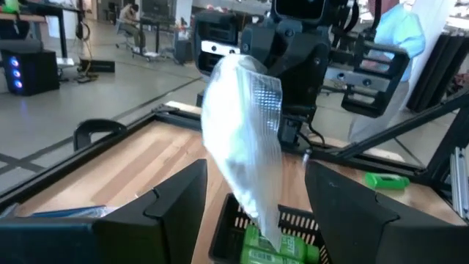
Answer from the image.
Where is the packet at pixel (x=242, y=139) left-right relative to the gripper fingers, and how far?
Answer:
Left 0.7 cm.
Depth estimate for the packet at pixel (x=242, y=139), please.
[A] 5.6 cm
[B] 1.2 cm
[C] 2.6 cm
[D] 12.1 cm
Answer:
[D] 12.1 cm
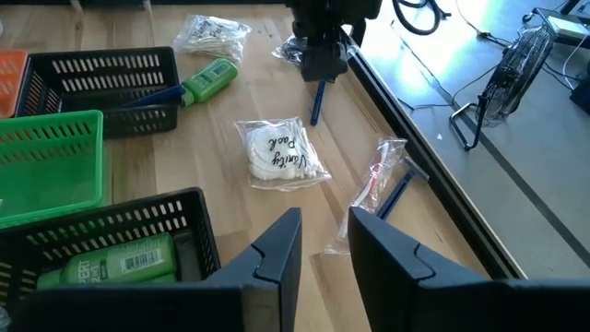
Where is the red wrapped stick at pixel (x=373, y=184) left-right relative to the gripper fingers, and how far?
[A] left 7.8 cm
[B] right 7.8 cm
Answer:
[B] right 7.8 cm
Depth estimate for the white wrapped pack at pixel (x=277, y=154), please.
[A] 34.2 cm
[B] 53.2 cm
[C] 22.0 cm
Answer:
[A] 34.2 cm
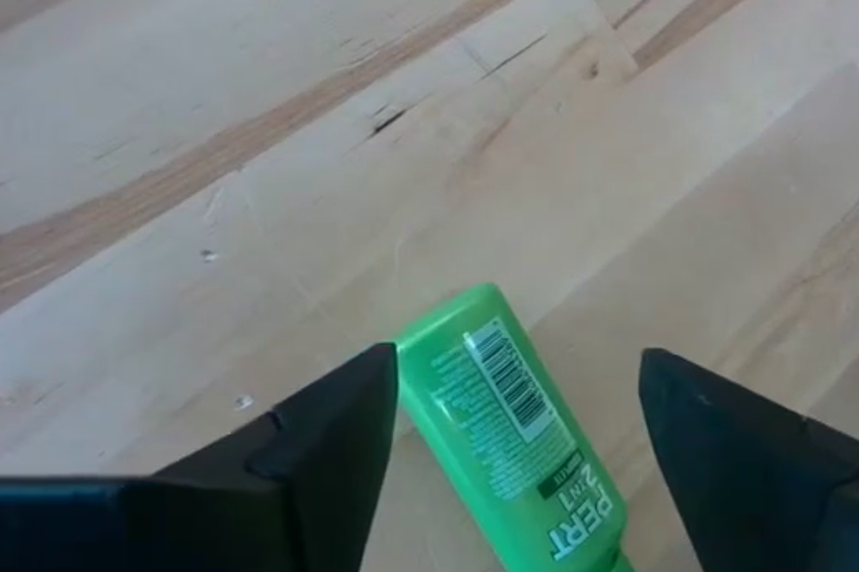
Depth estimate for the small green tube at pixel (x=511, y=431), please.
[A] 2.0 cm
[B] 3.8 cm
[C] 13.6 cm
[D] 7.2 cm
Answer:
[C] 13.6 cm
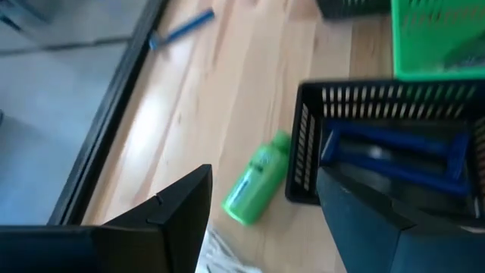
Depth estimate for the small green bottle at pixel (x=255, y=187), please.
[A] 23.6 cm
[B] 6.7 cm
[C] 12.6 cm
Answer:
[A] 23.6 cm
